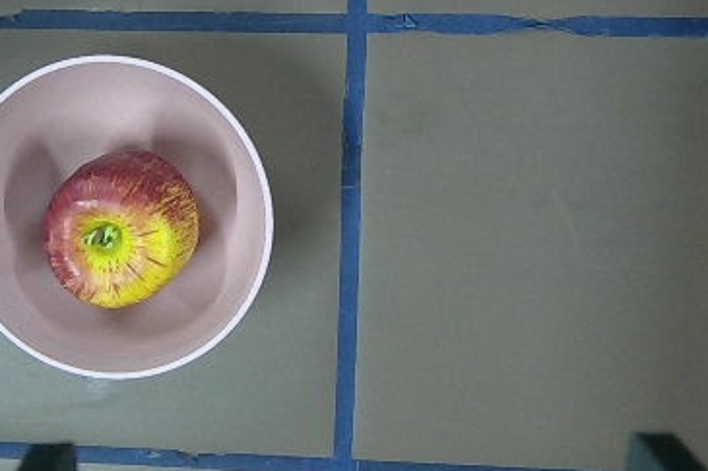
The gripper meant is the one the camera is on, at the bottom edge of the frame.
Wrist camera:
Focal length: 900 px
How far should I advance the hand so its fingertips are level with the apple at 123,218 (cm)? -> 24.2 cm
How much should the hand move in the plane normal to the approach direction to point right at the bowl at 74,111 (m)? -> left by 0.118 m, up by 0.043 m
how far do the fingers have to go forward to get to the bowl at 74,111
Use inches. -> 12.0 in
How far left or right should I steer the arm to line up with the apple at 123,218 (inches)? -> left by 3.3 in
